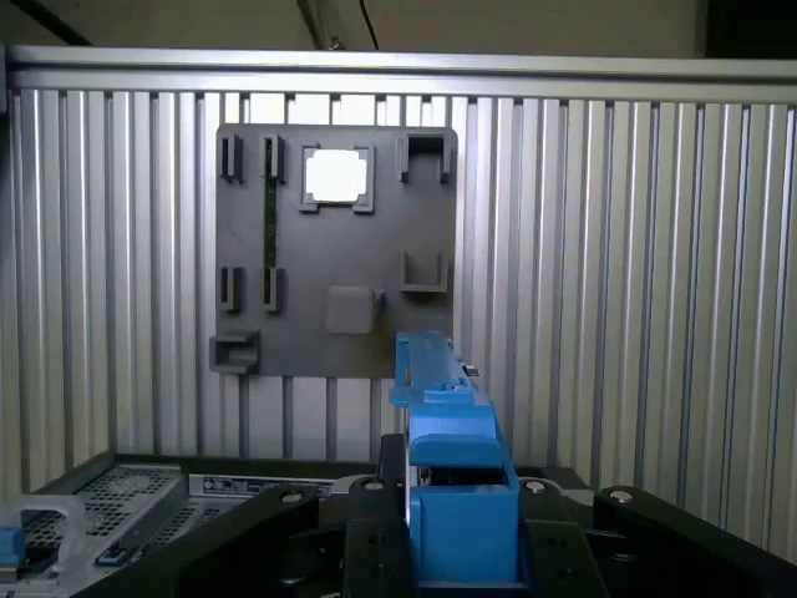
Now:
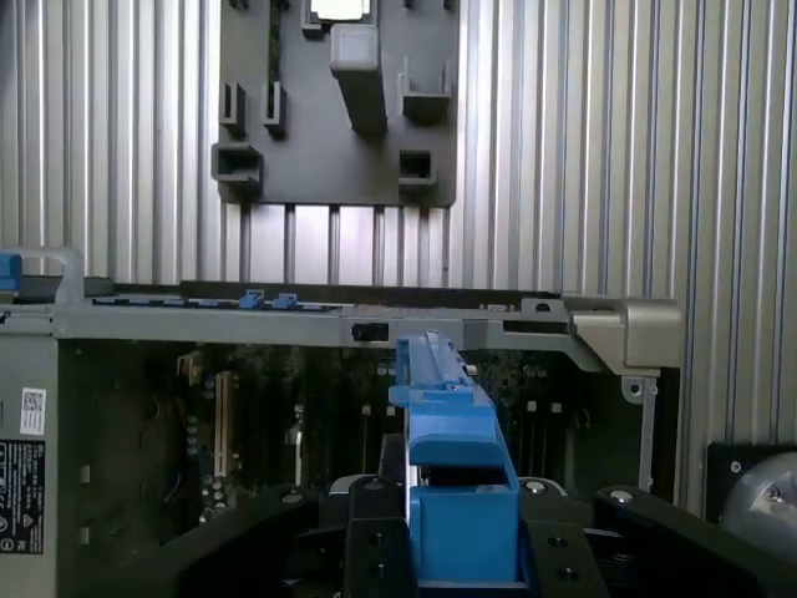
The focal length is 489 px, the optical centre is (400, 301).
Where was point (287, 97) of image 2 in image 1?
[283, 276]
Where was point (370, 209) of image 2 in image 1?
[366, 380]
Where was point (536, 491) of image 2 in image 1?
on the gripper
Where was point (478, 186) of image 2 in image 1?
[474, 358]
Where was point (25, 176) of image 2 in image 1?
[25, 348]
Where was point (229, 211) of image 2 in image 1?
[228, 380]
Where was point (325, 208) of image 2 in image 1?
[322, 379]
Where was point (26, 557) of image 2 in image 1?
out of view
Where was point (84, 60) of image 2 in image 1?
[81, 234]
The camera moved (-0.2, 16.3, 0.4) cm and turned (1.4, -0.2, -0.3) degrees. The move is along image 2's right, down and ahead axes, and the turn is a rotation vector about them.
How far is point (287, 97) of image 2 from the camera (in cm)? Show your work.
Match in image 1: (283, 276)
Lens distortion: small
With the camera's turn undone = (283, 276) rotated by (-1.4, 0.2, 0.3) degrees = (285, 287)
Parallax in y = 287 − 97 = 190 px
Pixels from centre = 287 − 301 = -14 px
Depth = (focal length × move down − pixels from centre × move ahead) / parallax = (489 × 16.3 − (-14) × 0.4) / 190 = (7970.7 − (-5.6)) / 190 = 7976.3 / 190 = 42.0 cm
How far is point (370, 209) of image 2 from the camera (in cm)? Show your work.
Match in image 1: (366, 380)
Lens distortion: small
With the camera's turn undone = (366, 380) rotated by (-1.4, 0.2, 0.3) degrees = (367, 392)
Parallax in y = 392 − 209 = 183 px
Pixels from centre = 392 − 301 = 91 px
Depth = (focal length × move down − pixels from centre × move ahead) / parallax = (489 × 16.3 − 91 × 0.4) / 183 = (7970.7 − 36.4) / 183 = 7934.3 / 183 = 43.4 cm
